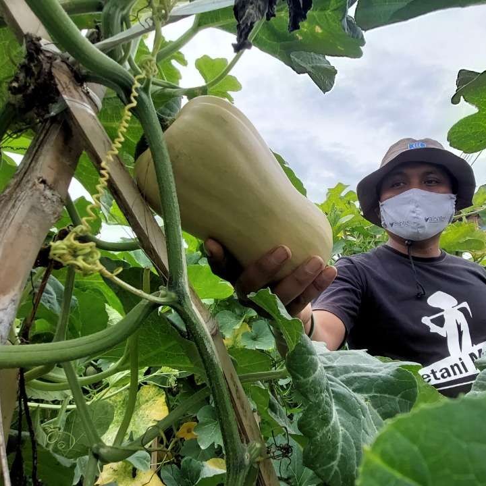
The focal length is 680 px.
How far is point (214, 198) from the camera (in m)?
0.768
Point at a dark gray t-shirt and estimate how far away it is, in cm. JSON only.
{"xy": [422, 317], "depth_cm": 153.5}
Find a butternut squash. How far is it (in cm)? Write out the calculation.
Pixel: (234, 187)
Edges: (169, 129), (328, 260)
Size in the image = √((328 − 169)² + (260 − 129)²) = 206 px
Physical size ≈ 23.7 cm
Distance = focal length × physical size ÷ size in the image = 680 × 23.7 ÷ 206 = 78.2 cm
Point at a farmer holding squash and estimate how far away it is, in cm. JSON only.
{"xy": [396, 273], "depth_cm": 161.6}
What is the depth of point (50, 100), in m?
0.612
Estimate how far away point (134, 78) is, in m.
0.627
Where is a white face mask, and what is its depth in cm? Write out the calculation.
Pixel: (416, 214)
Edges: (381, 218), (453, 209)
Size in the image = √((453 − 381)² + (218 − 209)²) = 73 px
Physical size ≈ 17.8 cm
Distance = focal length × physical size ÷ size in the image = 680 × 17.8 ÷ 73 = 165.8 cm
